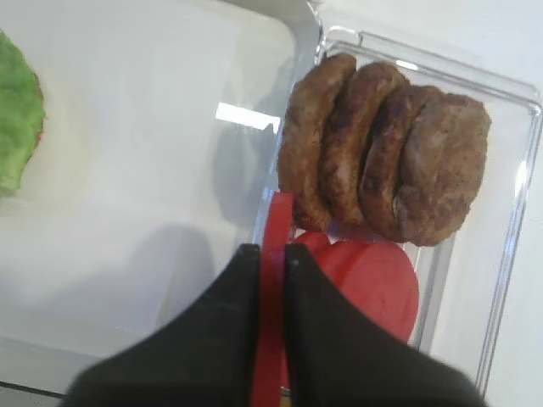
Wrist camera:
Question: Depth estimate for the red tomato slice at (278, 217), please. No need to be exact. Reply in plain English.
Answer: The red tomato slice at (278, 217) appears at a camera distance of 0.13 metres.

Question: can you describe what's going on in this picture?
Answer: a camera looks down on food in containers on a white surface. a clear bin on the right holds a row of browned patties with round red slices below them, and there's a bit of green leaf at the left edge. a blurry dark gripper with a red strip reaches in from the bottom.

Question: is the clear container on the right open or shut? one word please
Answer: open

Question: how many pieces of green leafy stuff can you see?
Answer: just one

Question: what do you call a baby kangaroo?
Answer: a joey

Question: how far away is the spot at (463, 327) from the camera in this shot
No need to be exact. Reply in plain English.
Answer: The spot at (463, 327) appears at a camera distance of 0.28 metres.

